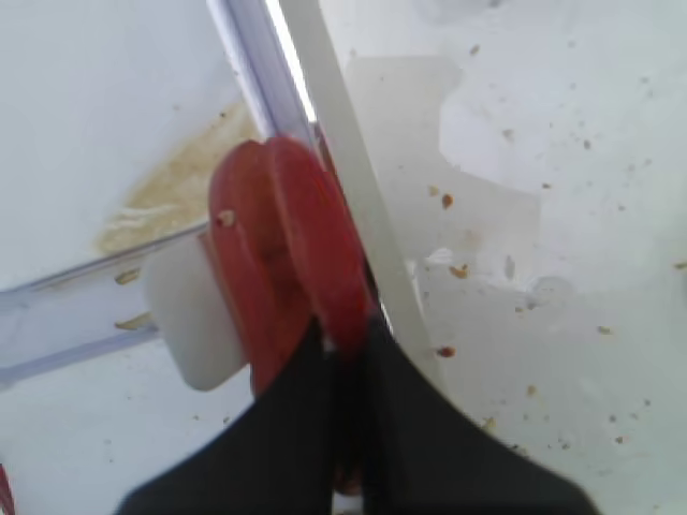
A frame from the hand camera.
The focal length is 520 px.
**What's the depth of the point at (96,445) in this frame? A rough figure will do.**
217 mm or so.

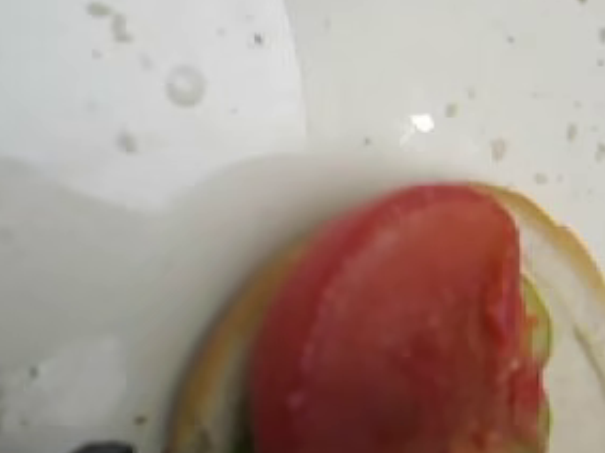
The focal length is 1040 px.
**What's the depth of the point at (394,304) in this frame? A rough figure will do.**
146 mm or so.

